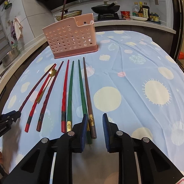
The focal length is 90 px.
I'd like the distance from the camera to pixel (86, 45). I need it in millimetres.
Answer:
approx. 275 mm
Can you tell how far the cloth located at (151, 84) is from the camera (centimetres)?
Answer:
approx. 15.6 cm
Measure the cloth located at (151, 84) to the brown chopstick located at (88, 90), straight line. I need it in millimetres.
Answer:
approx. 138 mm
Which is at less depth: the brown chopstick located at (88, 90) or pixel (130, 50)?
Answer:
the brown chopstick located at (88, 90)
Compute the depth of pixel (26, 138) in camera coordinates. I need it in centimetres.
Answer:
approx. 13.3 cm
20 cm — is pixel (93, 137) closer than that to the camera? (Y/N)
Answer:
Y
